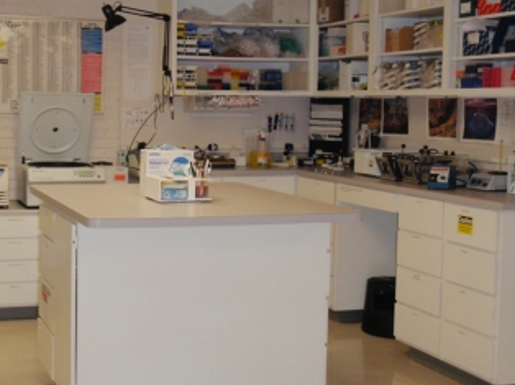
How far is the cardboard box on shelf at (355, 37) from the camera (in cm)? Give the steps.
Edge pixels: (357, 22), (357, 55)
True size ≈ 24.1 cm
Size in pixels = 55 − 22 = 33 px
Focal length ≈ 850 px
Depth = focal length × true size / size in pixels = 850 × 24.1 / 33 = 620.8 cm
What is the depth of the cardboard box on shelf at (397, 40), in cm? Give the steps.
Edge pixels: (384, 38), (413, 38)
True size ≈ 19.3 cm
Size in pixels = 413 − 384 = 29 px
Depth = focal length × true size / size in pixels = 850 × 19.3 / 29 = 565.7 cm
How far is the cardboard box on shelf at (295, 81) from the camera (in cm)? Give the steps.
Edge pixels: (282, 80), (307, 80)
True size ≈ 19.7 cm
Size in pixels = 307 − 282 = 25 px
Depth = focal length × true size / size in pixels = 850 × 19.7 / 25 = 669.8 cm
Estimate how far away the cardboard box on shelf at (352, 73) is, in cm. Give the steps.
Edge pixels: (352, 60), (352, 90)
True size ≈ 21.6 cm
Size in pixels = 90 − 60 = 30 px
Depth = focal length × true size / size in pixels = 850 × 21.6 / 30 = 612.0 cm
